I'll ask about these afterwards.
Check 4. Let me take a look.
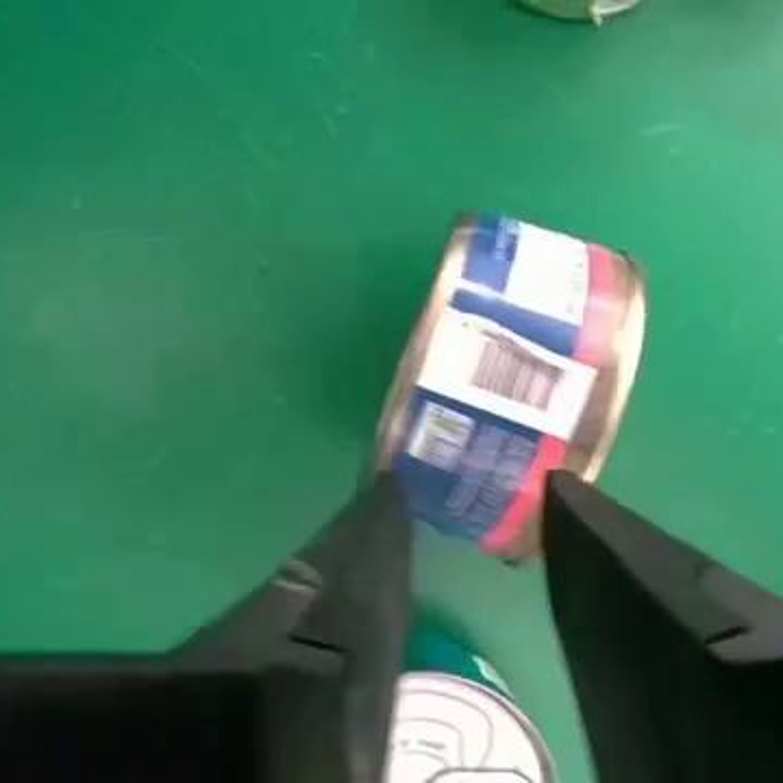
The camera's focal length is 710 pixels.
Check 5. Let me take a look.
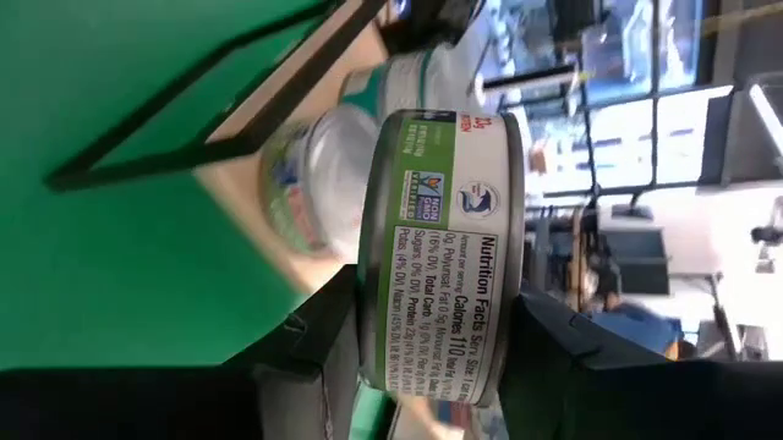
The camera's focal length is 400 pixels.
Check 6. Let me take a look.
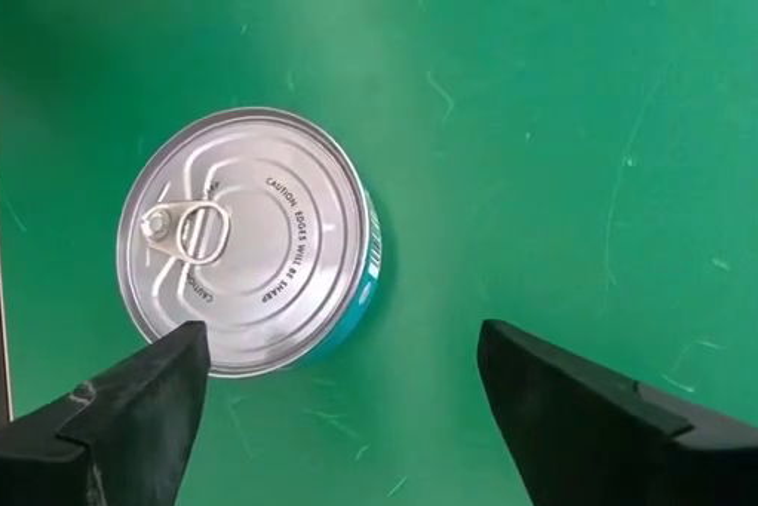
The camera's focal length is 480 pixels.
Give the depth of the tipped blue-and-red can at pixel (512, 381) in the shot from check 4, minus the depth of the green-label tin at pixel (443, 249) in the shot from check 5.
1.3 in
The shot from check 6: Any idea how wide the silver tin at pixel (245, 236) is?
Roughly 3.5 in
